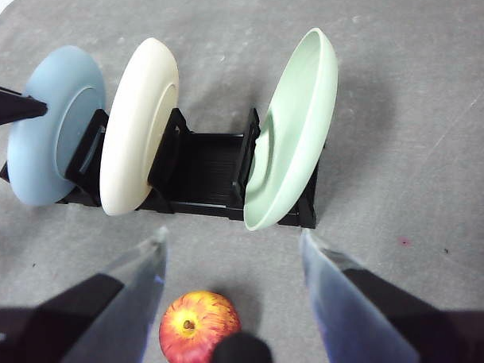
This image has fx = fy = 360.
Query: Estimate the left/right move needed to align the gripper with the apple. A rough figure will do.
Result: Left 3cm
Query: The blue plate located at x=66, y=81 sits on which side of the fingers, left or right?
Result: Left
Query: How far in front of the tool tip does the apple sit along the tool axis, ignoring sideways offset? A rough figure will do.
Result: About 13cm
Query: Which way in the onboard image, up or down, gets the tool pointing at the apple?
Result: Down
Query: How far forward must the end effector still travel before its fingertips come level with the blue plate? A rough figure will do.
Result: About 28cm
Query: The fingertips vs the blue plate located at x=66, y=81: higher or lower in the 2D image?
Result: Lower
